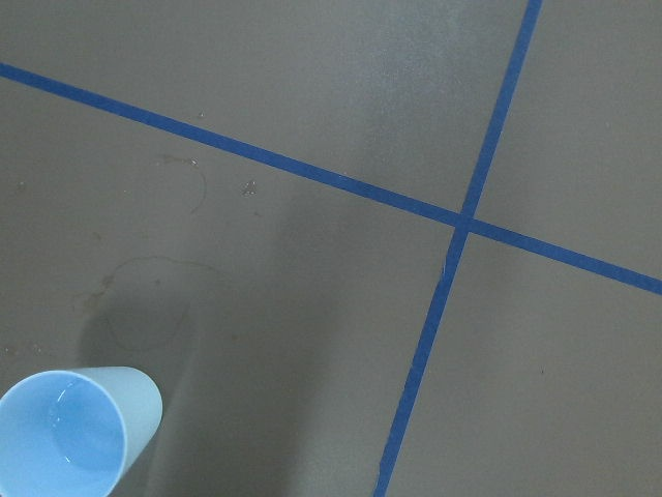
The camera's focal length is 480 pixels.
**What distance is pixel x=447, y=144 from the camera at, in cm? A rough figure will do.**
35 cm

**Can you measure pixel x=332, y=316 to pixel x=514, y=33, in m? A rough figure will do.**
0.25 m

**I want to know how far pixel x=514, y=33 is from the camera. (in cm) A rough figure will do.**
35 cm

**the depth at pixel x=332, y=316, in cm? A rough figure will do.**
34 cm

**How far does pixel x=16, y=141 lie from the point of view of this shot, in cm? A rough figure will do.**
35 cm

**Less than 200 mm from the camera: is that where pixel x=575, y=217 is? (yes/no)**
no

